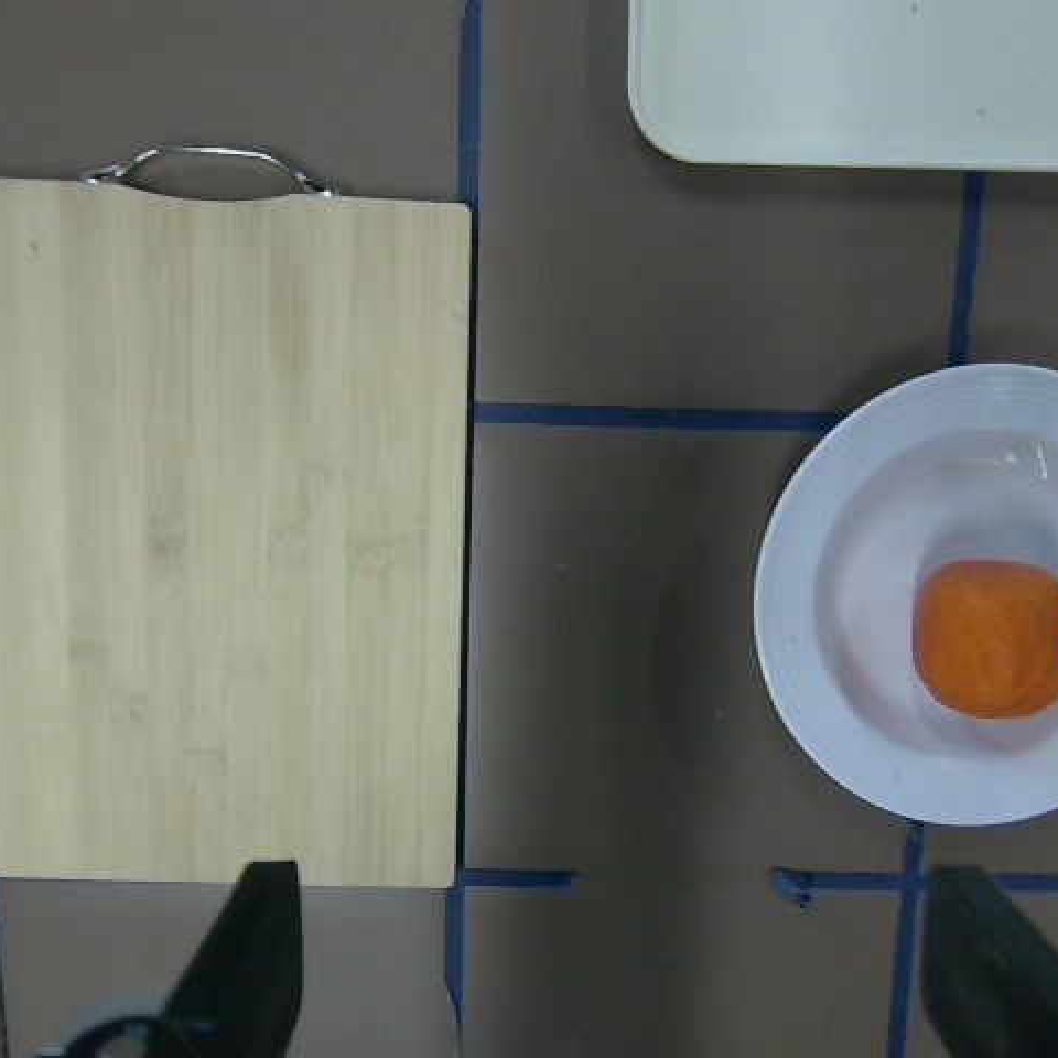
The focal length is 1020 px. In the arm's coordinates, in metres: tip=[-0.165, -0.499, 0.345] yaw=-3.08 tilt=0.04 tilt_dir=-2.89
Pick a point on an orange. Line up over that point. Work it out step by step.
Orange: pixel (995, 622)
Where the gripper would land: (527, 573)
Gap right in the picture ~ 0.206 m
Gap up in the picture ~ -0.019 m
Picture right, in the arm's axes = (cos(yaw), sin(yaw)) = (cos(-3.08), sin(-3.08)) = (-0.998, -0.062)
Picture up, in the arm's axes = (-sin(yaw), cos(yaw)) = (0.062, -0.998)
Move = gap right * picture right + gap up * picture up = 0.206 * (-0.998, -0.062) + (-0.019) * (0.062, -0.998) = (-0.207, 0.006) m
New position = tip + move = (-0.165, -0.499) + (-0.207, 0.006) = (-0.372, -0.493) m
Distance to move = sqrt((-0.207)**2 + 0.006**2) = 0.207 m
Lined up before moving (within 0.02 m)? 0.207 >= 0.02, so no
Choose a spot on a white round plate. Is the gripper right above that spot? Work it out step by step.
White round plate: pixel (981, 461)
Where the gripper would land: (527, 573)
Gap right in the picture ~ 0.221 m
Gap up in the picture ~ 0.052 m
Picture right, in the arm's axes = (cos(yaw), sin(yaw)) = (cos(-3.08), sin(-3.08)) = (-0.998, -0.062)
Picture up, in the arm's axes = (-sin(yaw), cos(yaw)) = (0.062, -0.998)
Move = gap right * picture right + gap up * picture up = 0.221 * (-0.998, -0.062) + 0.052 * (0.062, -0.998) = (-0.217, -0.066) m
New position = tip + move = (-0.165, -0.499) + (-0.217, -0.066) = (-0.382, -0.565) m
Distance to move = sqrt((-0.217)**2 + (-0.066)**2) = 0.227 m
Lined up (within 0.02 m)? 0.227 >= 0.02, so no
